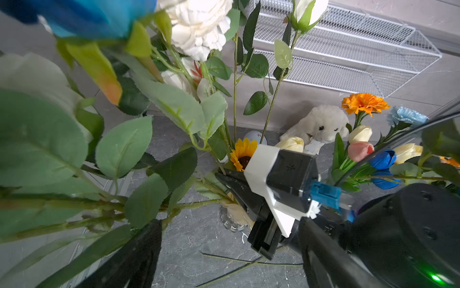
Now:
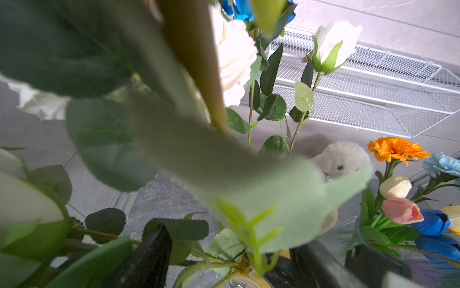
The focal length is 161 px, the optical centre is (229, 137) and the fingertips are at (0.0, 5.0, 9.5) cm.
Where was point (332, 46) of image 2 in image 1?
[307, 5]
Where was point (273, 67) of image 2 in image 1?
[251, 21]
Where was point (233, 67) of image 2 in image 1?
[213, 11]
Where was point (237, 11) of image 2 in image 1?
out of view
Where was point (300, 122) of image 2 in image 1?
[281, 78]
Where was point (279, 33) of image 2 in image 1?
out of view
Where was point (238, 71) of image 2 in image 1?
[217, 16]
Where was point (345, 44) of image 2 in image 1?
[318, 2]
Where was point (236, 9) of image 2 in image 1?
out of view
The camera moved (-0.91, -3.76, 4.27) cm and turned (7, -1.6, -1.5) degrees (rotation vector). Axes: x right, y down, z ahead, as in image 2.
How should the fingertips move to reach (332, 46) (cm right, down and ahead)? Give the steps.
Same point in image 1: (307, 5)
Lens distortion: small
Corrected for the turn = (307, 5) rotated by (-7, 1.6, 1.5) degrees = (309, 35)
Disparity in x = 309 − 332 = -23 px
Pixels from centre = 309 − 229 = 80 px
Depth = (focal length × move right − pixels from centre × move ahead) / disparity = (161 × (-0.91) − 80 × 4.27) / (-23) = (-146.51 − 341.6) / (-23) = -488.11 / (-23) = 21.2 cm
Right of the camera ≈ 13.6 cm
Down from the camera ≈ -11.1 cm
From the fingertips = (right, down, depth) − fingertips = (13.6, -11.1, 21.2) − (0.0, 5.0, 9.5) = (13.6, -16.1, 11.7) cm
Between the fingers? no
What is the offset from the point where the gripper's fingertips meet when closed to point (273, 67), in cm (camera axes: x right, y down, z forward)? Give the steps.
Same point in image 1: (251, 21)
Lens distortion: small, but non-square pixels can throw off triangulation
Depth by eye ≈ 18.1 cm
Right of the camera ≈ 5.0 cm
Down from the camera ≈ -7.4 cm
From the fingertips = (right, down, depth) − fingertips = (5.0, -7.4, 18.1) − (0.0, 5.0, 9.5) = (5.0, -12.4, 8.6) cm
Between the fingers? no
